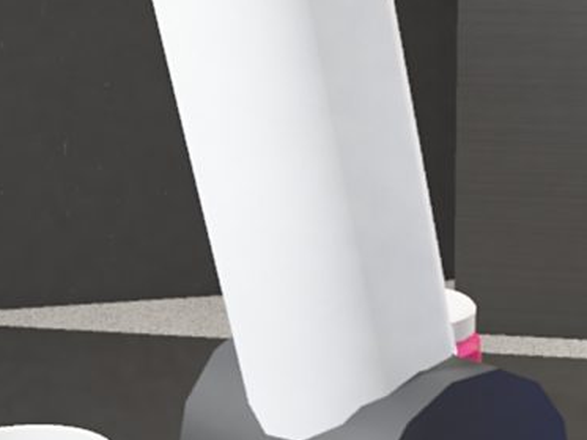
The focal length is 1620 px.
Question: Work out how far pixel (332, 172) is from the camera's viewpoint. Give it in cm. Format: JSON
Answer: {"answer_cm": 48.2}

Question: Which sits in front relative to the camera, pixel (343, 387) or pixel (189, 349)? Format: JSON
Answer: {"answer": "pixel (343, 387)"}

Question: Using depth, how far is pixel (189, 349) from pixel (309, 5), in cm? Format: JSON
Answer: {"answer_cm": 65.0}

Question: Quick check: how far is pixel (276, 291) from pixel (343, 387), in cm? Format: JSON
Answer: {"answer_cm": 3.8}

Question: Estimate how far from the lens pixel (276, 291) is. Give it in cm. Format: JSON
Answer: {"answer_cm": 49.9}

